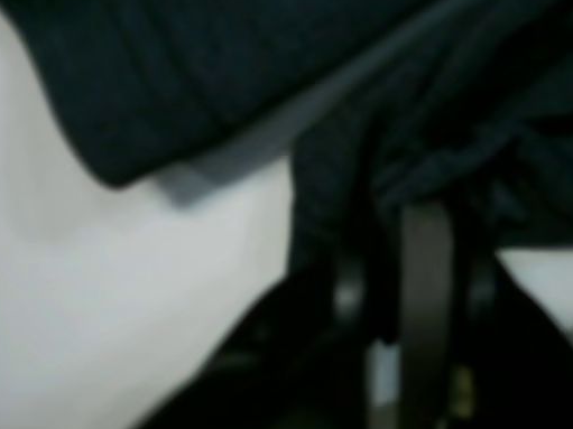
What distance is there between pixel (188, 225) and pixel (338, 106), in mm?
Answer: 37 mm
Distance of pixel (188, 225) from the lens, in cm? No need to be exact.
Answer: 12 cm
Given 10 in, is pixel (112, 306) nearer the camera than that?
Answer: yes
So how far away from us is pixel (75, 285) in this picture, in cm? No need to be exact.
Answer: 13 cm
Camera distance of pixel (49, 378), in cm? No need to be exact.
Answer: 14 cm
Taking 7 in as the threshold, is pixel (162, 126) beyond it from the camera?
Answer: no
